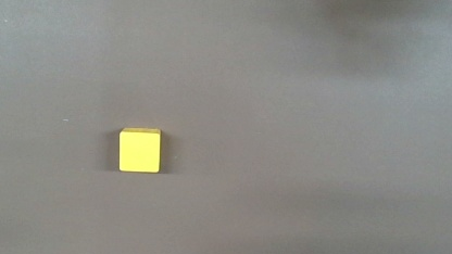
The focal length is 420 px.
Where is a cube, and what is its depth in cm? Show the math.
Location: (139, 151)
Opposite edges: (118, 150), (162, 150)
Size in the image = 162 - 118 = 44 px
True size ≈ 5.4 cm
Distance from the camera = focal length · true size / size in the image = 420 · 5.4 / 44 = 51.5 cm
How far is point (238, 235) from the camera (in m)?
0.601
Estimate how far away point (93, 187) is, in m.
0.583
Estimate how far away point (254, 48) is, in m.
0.545
